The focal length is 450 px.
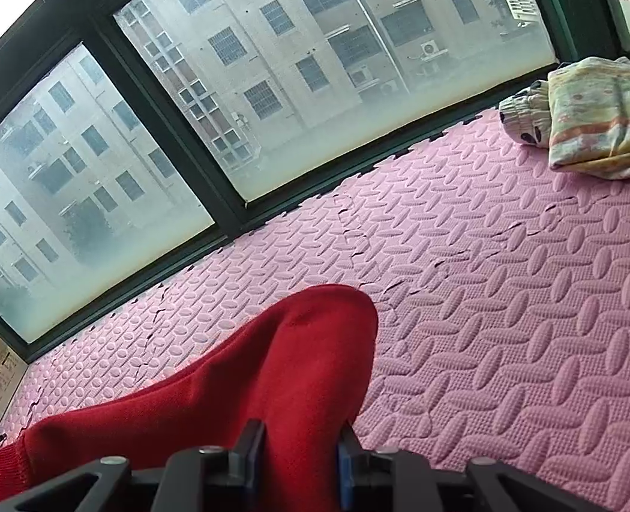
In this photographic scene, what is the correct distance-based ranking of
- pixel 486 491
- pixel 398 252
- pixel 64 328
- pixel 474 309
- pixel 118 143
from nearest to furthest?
1. pixel 486 491
2. pixel 474 309
3. pixel 398 252
4. pixel 118 143
5. pixel 64 328

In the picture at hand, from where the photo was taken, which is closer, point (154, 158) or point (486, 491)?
point (486, 491)

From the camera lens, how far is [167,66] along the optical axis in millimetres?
582

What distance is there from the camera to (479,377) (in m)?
0.26

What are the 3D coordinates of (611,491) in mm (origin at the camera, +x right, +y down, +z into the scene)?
(147, 107, 157)

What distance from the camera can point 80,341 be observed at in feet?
2.33

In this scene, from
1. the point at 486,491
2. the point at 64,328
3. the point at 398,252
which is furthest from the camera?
the point at 64,328

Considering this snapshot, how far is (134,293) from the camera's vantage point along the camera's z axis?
719 mm

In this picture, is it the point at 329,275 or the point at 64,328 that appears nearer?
the point at 329,275

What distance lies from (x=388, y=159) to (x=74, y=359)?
600 millimetres

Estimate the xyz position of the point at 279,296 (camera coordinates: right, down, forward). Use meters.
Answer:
(-0.037, 0.042, 0.471)

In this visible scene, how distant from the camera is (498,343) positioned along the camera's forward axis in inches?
10.81

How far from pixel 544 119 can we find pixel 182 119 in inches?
18.87

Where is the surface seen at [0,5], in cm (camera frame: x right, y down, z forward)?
(-46.9, -41.5, 48.0)

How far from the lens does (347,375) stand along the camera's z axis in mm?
137

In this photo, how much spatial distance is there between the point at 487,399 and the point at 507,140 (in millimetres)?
362

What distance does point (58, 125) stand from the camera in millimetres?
601

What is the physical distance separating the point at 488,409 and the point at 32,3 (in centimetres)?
73.9

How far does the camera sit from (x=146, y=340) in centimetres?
56.5

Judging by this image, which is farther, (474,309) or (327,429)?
(474,309)

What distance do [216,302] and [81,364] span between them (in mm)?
287

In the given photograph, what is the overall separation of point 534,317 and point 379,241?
208 mm

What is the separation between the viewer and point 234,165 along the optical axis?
0.67m
